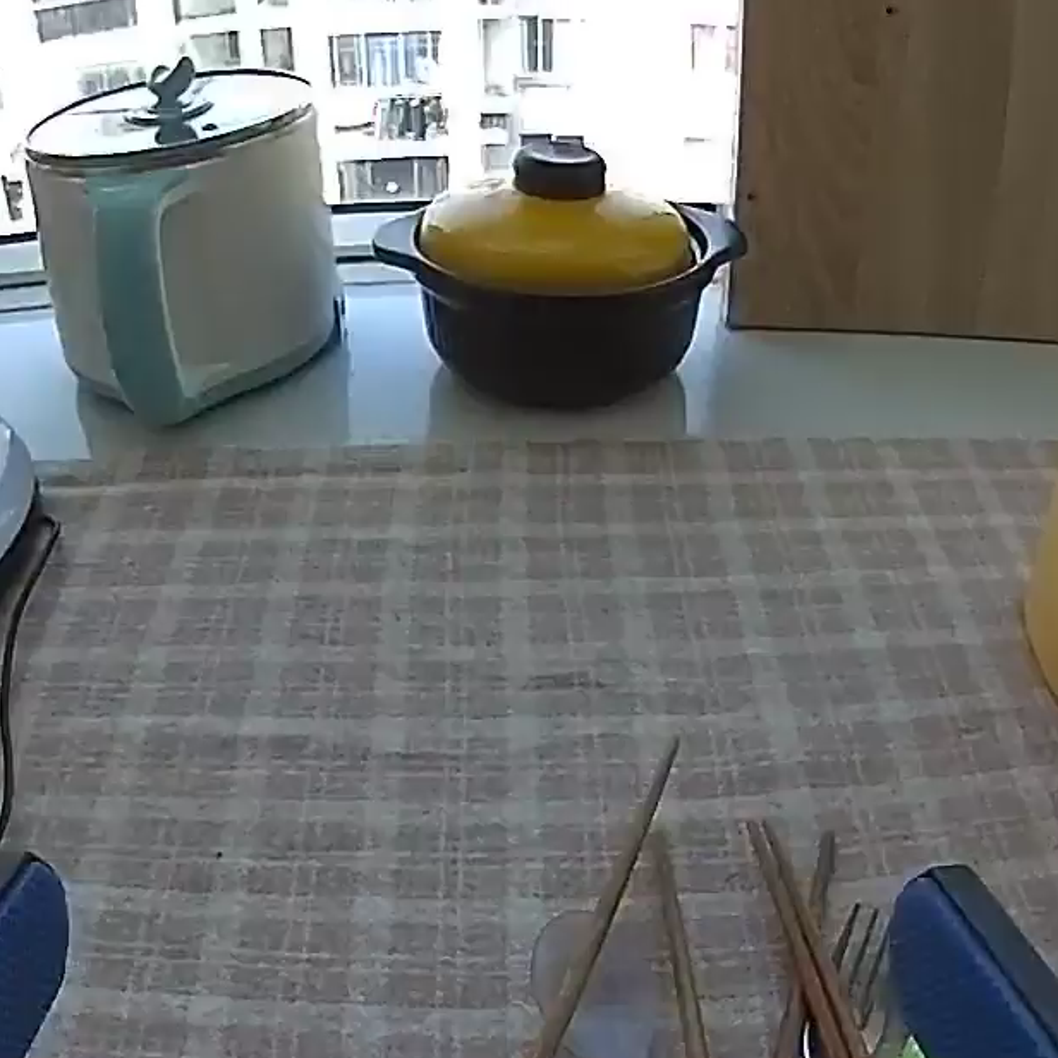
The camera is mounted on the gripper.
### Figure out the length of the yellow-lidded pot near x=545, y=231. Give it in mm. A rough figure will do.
roughly 138 millimeters

